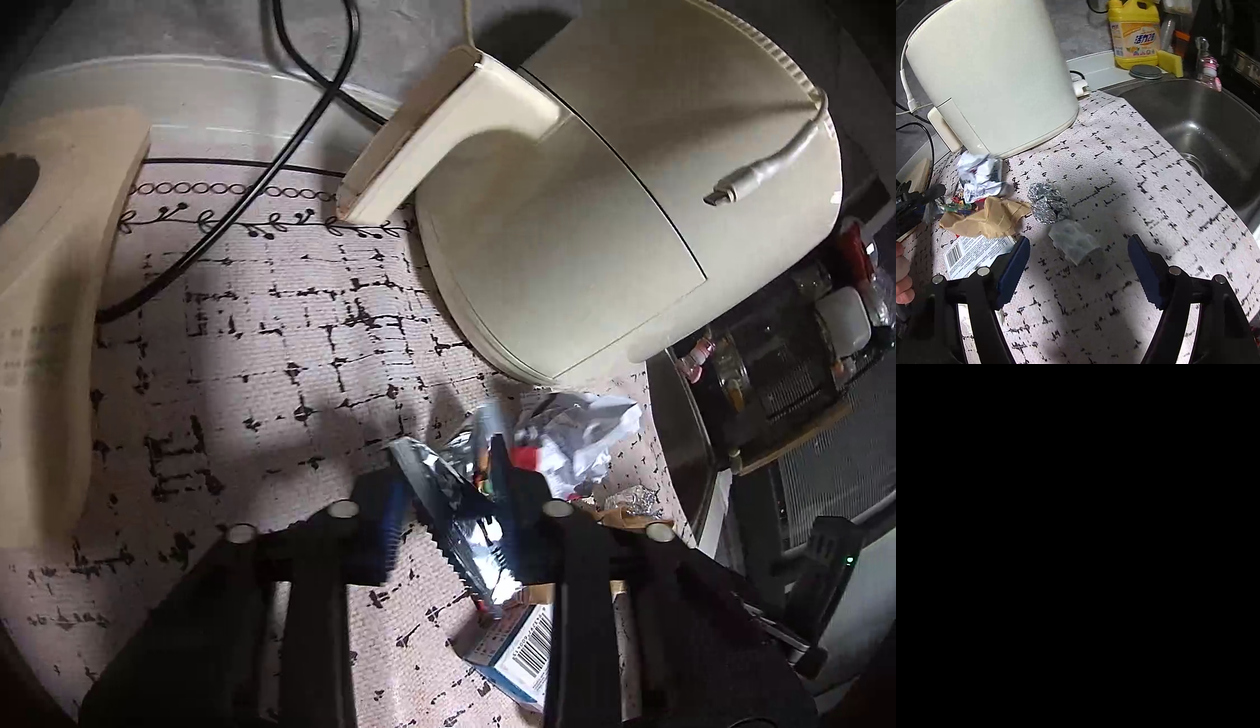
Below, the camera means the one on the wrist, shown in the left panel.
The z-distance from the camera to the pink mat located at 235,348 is 122 mm.
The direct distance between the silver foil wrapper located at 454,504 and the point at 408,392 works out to 65 mm.
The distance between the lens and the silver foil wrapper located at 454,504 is 116 mm.
